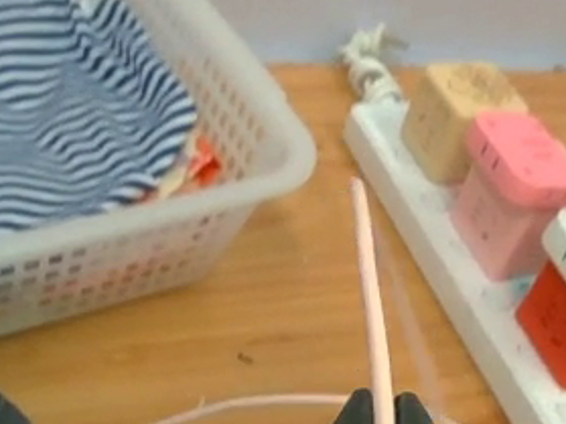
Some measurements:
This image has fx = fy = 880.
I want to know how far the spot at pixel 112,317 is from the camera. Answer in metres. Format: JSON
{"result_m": 0.477}
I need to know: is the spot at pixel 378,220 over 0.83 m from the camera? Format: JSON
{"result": false}
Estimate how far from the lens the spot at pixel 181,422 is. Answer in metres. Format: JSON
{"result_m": 0.435}
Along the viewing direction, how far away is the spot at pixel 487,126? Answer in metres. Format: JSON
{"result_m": 0.485}
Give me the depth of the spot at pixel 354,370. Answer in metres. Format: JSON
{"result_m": 0.482}
